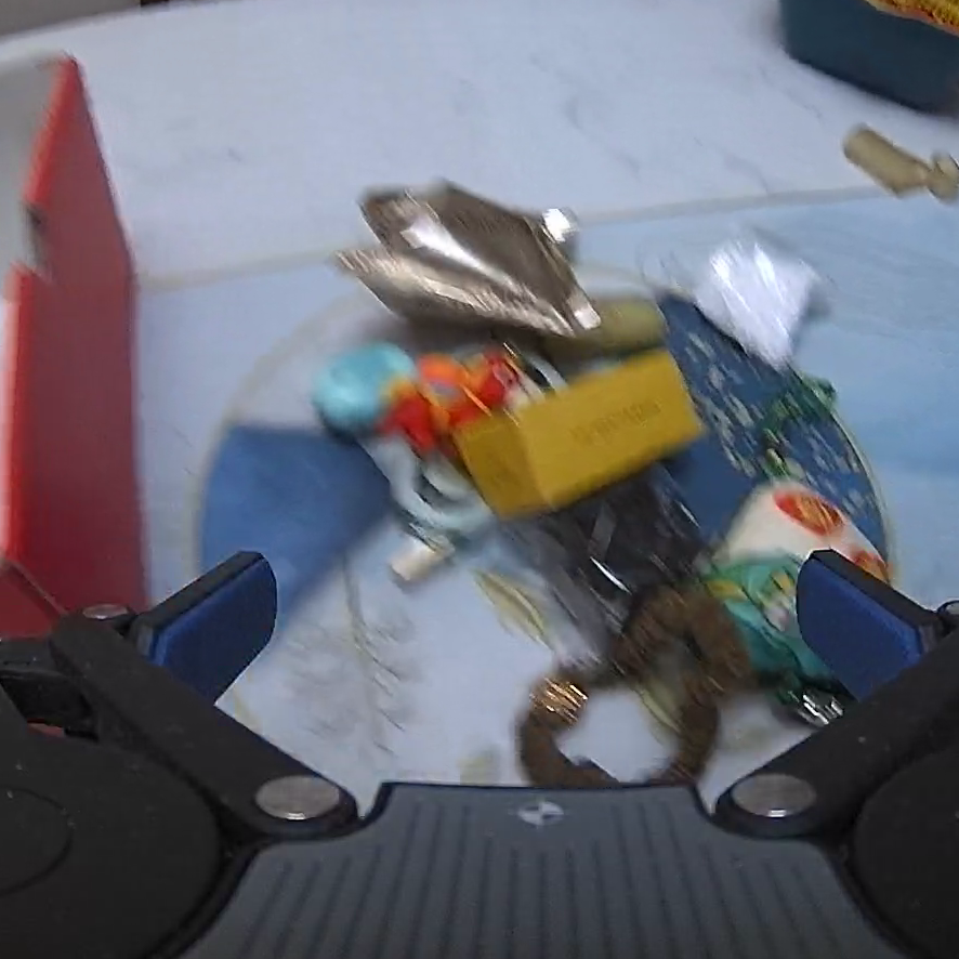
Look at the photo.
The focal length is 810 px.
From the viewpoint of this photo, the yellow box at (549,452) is 233 mm away.
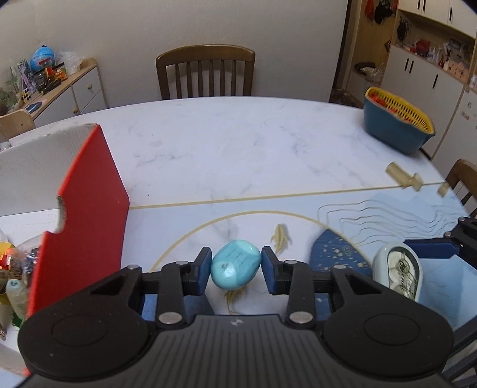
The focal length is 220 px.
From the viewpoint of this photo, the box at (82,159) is 143 mm away.
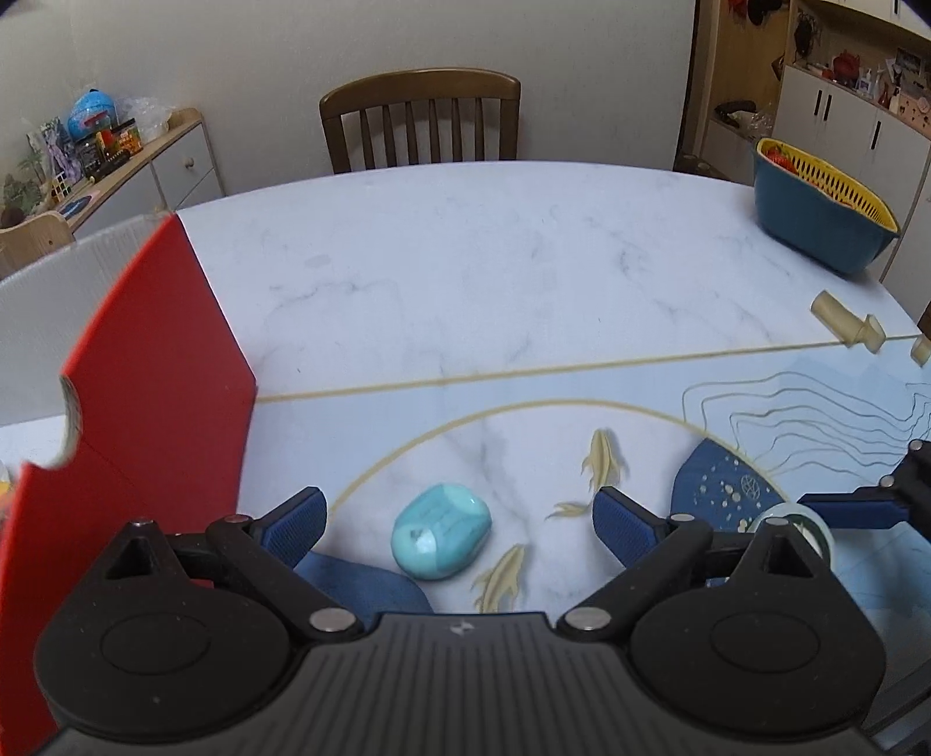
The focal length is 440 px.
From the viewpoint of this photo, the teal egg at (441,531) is 146 mm away.
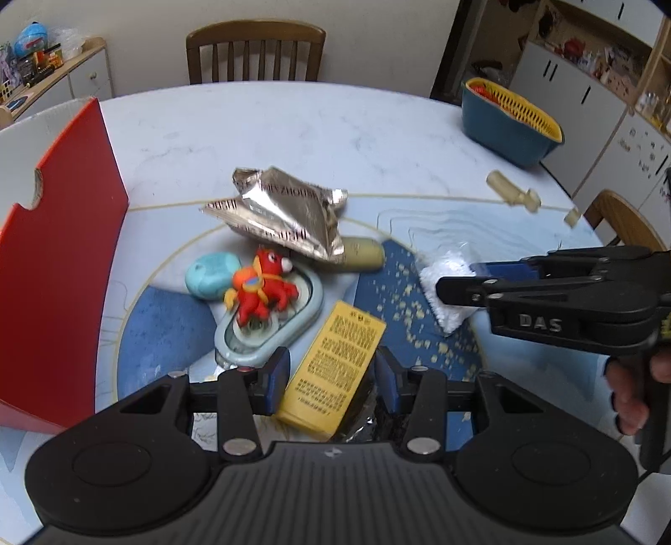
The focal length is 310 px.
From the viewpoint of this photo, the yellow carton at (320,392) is 139 mm away.
